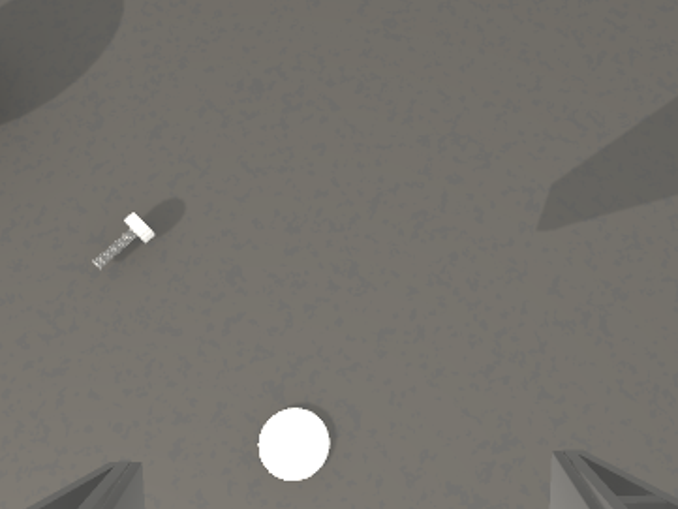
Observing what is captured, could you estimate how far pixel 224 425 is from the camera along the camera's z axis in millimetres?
210

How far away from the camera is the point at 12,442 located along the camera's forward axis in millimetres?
212

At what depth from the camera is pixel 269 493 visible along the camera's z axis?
20.3 cm

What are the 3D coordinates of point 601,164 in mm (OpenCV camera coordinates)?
(87, -30, 232)

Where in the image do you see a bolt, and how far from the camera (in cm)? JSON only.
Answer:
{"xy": [134, 231], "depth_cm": 22.5}

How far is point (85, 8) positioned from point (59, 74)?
2.8cm

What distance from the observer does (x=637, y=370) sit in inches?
8.23

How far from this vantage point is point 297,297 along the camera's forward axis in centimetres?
22.2

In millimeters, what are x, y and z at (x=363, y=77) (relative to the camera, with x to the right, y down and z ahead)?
(9, -61, 247)

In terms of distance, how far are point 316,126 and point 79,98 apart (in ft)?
0.265

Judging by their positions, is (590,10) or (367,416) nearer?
(367,416)

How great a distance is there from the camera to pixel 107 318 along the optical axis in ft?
0.731

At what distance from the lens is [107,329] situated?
0.222 metres

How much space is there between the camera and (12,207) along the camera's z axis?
23.7 centimetres

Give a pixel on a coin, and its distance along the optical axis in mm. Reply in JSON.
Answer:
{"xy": [293, 444], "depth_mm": 205}

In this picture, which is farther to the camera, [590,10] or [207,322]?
[590,10]

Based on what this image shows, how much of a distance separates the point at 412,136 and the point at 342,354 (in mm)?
77

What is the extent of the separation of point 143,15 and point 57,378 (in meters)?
0.129
